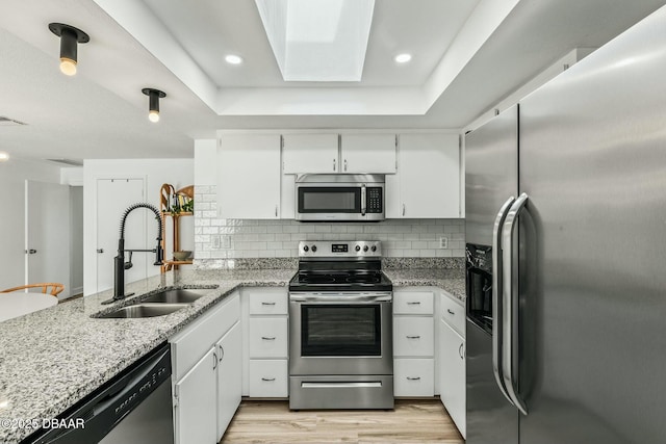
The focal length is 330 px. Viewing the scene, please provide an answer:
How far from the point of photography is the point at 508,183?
40.9 inches

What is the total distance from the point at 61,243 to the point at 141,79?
5.14 m

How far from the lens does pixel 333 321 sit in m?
2.40

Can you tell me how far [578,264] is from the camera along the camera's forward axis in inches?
29.2

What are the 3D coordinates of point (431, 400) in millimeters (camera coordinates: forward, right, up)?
(2488, 735, -1338)

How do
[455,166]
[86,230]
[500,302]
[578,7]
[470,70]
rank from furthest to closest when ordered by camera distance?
[86,230] → [455,166] → [470,70] → [578,7] → [500,302]

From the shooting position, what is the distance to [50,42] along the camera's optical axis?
144cm

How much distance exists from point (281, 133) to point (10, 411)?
2397 millimetres

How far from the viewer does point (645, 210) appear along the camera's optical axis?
584 millimetres

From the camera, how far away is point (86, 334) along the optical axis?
4.13ft

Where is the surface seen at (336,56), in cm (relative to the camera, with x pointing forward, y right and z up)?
(223, 2, 111)

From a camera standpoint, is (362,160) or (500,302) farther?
(362,160)

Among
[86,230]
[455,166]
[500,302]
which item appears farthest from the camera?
[86,230]

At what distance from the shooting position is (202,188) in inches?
123

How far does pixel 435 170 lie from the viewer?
287 centimetres

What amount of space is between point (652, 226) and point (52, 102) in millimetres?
3509

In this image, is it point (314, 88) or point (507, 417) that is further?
point (314, 88)

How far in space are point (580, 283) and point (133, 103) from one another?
2553mm

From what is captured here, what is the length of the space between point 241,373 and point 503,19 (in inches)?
101

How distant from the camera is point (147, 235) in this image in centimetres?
475

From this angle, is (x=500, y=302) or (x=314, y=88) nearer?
(x=500, y=302)

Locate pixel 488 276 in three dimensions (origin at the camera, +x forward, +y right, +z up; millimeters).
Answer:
(1188, 556, -193)

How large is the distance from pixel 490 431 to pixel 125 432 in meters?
1.21
